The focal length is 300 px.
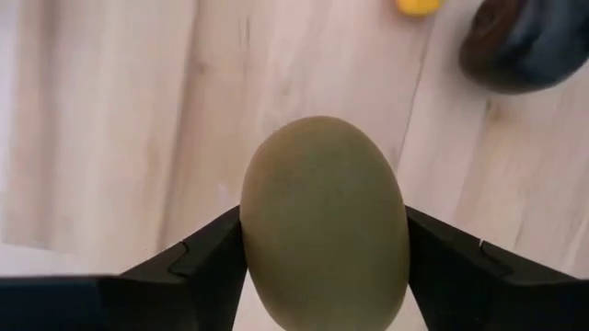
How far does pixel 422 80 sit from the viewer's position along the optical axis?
18.4cm

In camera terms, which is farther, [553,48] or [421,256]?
[553,48]

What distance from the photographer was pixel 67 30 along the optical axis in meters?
0.17

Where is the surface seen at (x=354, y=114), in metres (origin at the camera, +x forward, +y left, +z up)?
(0.184, -0.036, 0.033)

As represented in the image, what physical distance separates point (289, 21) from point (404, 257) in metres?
0.15

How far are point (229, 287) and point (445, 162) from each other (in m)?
0.17

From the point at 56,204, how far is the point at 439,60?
9.84 inches

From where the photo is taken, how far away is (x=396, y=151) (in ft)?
0.62

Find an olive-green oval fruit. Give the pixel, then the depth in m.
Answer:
(324, 225), 0.079 m

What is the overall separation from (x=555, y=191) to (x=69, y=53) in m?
0.32

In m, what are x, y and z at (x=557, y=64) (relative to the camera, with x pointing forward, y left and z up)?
(0.141, -0.125, 0.050)

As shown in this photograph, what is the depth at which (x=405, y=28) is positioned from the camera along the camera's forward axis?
0.18 meters

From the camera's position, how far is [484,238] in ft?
0.67

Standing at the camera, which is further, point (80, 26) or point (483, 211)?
point (483, 211)

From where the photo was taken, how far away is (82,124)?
17.3 cm

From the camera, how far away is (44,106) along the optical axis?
0.17 m

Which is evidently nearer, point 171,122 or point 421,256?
point 421,256

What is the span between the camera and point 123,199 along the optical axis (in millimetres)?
181
